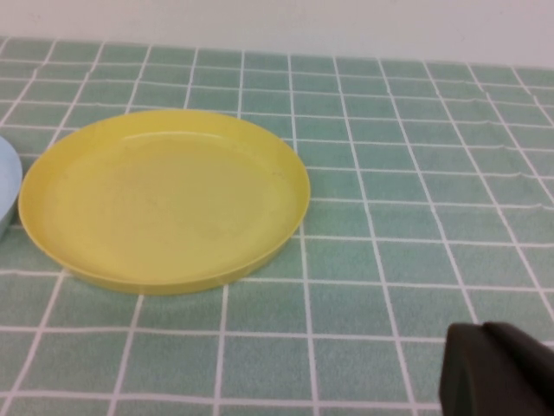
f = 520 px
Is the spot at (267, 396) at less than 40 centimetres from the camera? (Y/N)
Y
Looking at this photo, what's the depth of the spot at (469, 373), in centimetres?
I'd estimate 9.1 centimetres.
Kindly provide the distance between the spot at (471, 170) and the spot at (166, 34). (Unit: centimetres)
roughly 34.1 centimetres
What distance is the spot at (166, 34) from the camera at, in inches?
22.1 inches, roughly.
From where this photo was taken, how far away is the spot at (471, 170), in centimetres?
44.0 centimetres, roughly.
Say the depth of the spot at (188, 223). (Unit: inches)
The spot at (188, 223) sits about 14.3 inches away.
